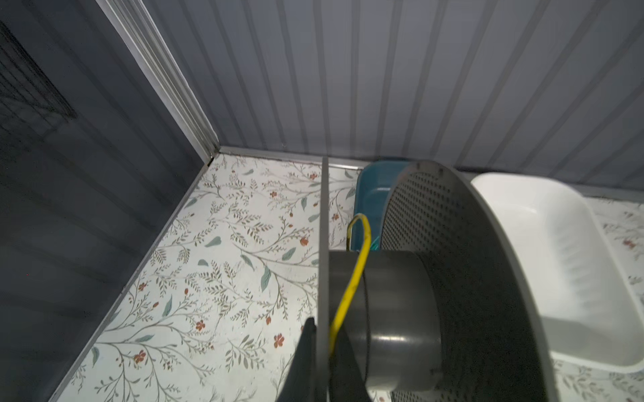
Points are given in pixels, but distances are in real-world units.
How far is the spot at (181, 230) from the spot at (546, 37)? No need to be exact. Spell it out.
Twenty-five inches.

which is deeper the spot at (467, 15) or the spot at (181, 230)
The spot at (181, 230).

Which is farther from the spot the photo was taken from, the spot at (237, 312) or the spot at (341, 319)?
The spot at (237, 312).

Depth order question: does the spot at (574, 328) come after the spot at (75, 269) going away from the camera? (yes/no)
No.

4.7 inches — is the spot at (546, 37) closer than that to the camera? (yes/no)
No.

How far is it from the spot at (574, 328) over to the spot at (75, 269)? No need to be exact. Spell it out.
Twenty-nine inches.

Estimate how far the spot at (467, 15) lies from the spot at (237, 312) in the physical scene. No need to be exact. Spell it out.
Twenty inches.

